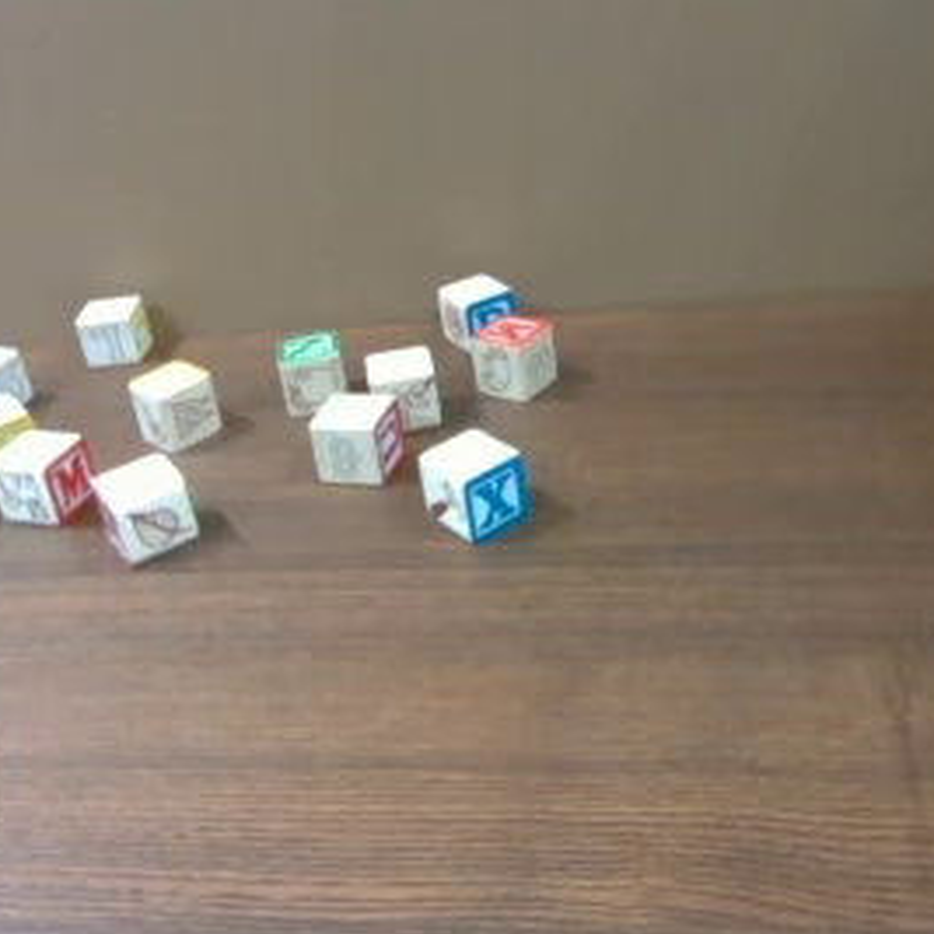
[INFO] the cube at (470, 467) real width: 0.043 m.
